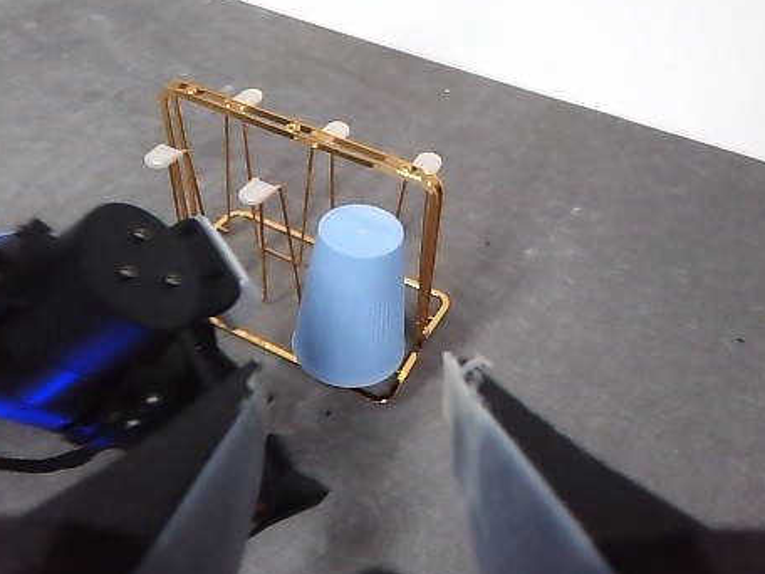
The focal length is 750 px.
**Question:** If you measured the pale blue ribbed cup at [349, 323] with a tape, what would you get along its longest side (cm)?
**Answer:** 12.5 cm

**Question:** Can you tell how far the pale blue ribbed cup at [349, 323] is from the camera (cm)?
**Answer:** 48.9 cm

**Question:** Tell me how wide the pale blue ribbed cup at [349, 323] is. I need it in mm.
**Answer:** 67 mm

